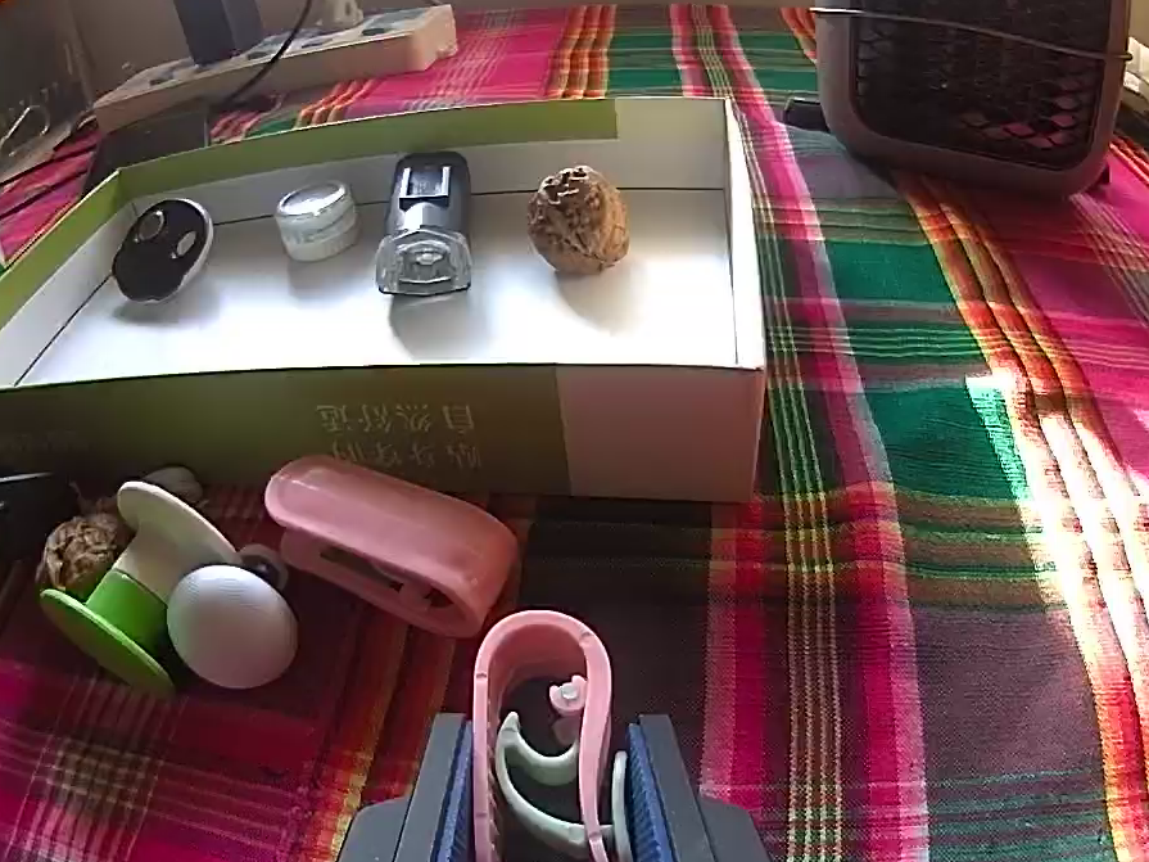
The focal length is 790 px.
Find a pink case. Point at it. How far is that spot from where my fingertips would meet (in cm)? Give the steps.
Where the fingertips would meet: pixel (548, 759), depth ≈ 12.9 cm
Pink case: pixel (416, 551), depth ≈ 13.7 cm
Ahead = object depth − fingertip depth = 13.7 − 12.9 = 0.8 cm
Right of the fingertips ≈ -2.3 cm
Down from the fingertips ≈ -3.5 cm
Distance = √(ahead² + right² + down²) = √(0.8² + (-2.3)² + (-3.5)²) = 4.3 cm
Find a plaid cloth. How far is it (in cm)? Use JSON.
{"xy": [1108, 609], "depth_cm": 13.2}
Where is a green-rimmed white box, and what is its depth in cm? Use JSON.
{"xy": [623, 383], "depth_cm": 14.0}
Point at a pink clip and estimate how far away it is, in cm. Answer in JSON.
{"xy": [530, 644], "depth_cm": 12.9}
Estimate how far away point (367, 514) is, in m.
0.141
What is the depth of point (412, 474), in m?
0.168
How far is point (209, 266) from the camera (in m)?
0.261
